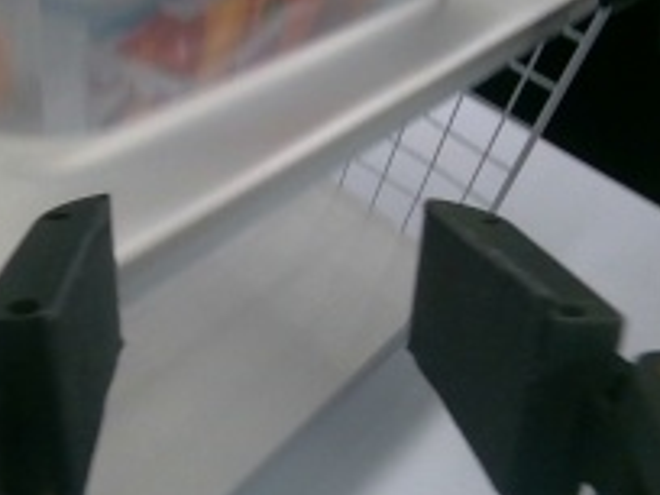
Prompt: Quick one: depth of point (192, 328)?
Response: 0.357 meters.

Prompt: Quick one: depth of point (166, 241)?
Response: 0.140 meters.

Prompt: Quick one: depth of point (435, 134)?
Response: 0.560 meters.

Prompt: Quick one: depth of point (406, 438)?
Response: 0.362 meters.

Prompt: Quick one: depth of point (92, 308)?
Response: 0.084 meters.

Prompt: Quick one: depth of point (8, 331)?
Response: 0.070 meters.

